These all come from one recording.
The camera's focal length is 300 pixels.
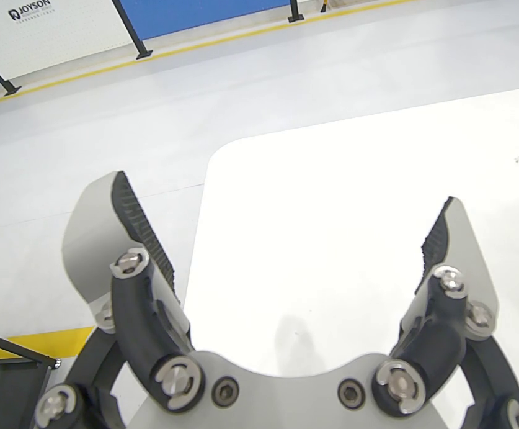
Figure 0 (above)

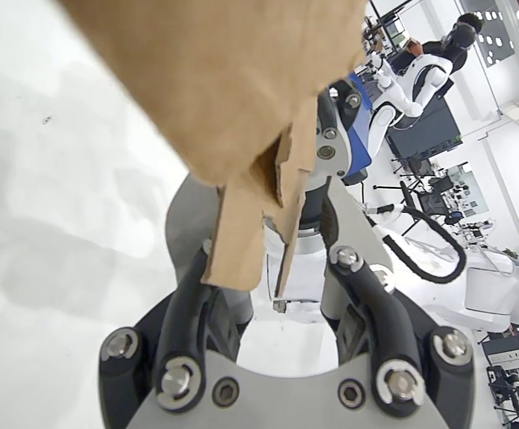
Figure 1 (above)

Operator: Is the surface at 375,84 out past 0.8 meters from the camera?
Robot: yes
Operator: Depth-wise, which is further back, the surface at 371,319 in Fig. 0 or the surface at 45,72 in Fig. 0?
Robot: the surface at 45,72 in Fig. 0
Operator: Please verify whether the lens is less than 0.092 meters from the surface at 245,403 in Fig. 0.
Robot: yes
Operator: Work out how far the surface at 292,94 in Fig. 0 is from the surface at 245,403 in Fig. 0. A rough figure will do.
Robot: 1.9 meters
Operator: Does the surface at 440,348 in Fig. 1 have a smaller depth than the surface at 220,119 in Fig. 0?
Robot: yes
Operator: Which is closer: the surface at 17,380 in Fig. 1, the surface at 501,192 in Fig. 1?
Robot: the surface at 17,380 in Fig. 1
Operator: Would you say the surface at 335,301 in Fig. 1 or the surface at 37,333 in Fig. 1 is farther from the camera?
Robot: the surface at 37,333 in Fig. 1
